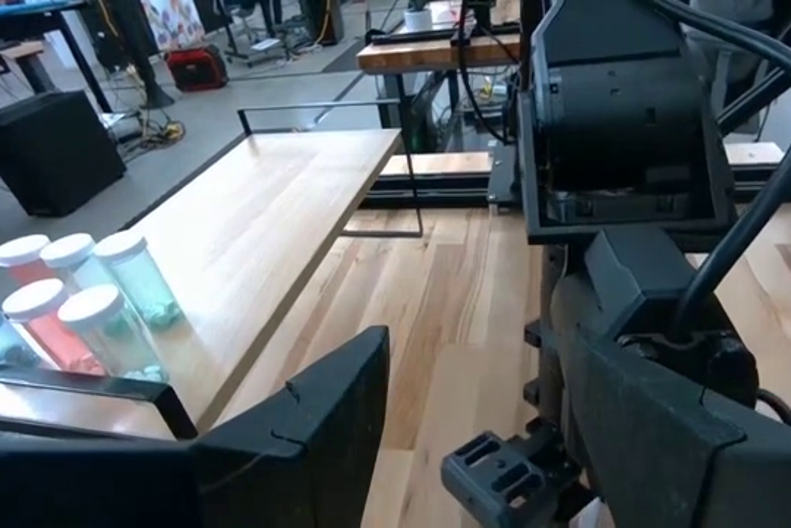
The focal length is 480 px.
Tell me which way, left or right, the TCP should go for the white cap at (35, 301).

left

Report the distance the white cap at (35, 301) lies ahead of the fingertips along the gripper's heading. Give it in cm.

11.3 cm

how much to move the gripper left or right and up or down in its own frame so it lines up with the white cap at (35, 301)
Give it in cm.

21.1 cm left and 3.9 cm down

